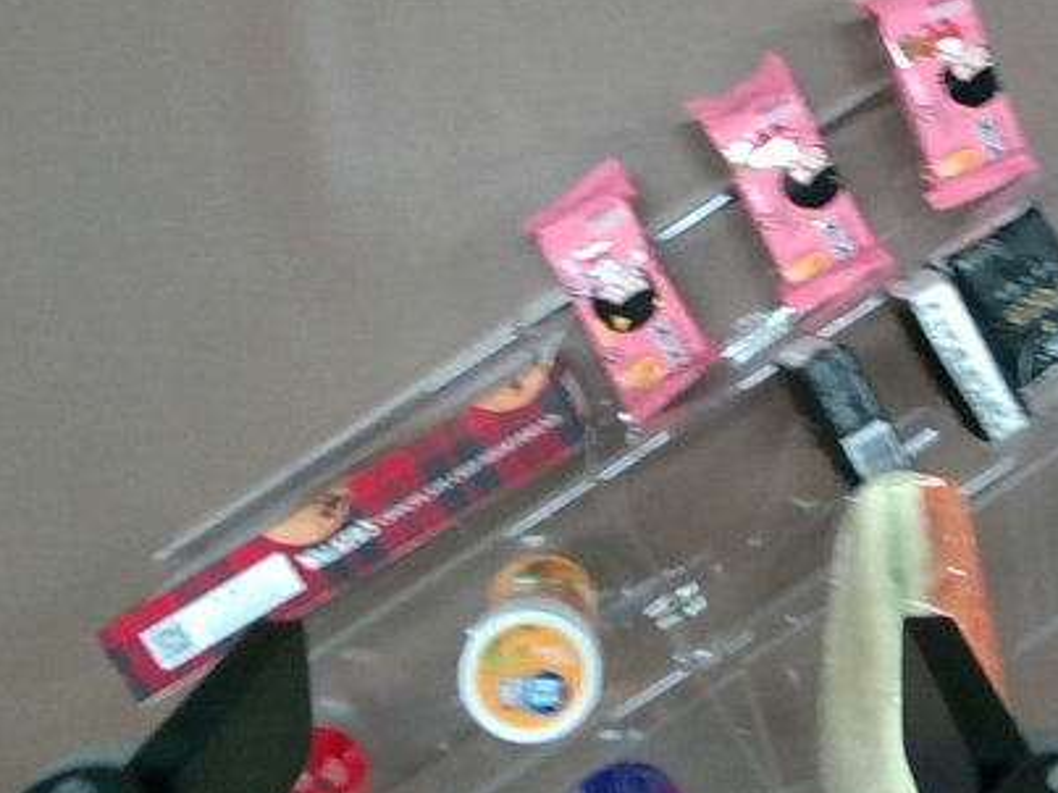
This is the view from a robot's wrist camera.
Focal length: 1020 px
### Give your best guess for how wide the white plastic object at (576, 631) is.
0.058 m.

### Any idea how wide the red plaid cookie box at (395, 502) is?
0.043 m.

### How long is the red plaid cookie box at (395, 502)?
0.242 m.

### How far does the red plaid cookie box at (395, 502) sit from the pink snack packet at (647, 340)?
0.142 m.

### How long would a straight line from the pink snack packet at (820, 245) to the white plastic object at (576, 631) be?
0.222 m.

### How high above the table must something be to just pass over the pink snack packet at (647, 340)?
0.069 m.

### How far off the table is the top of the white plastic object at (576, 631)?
0.171 m.

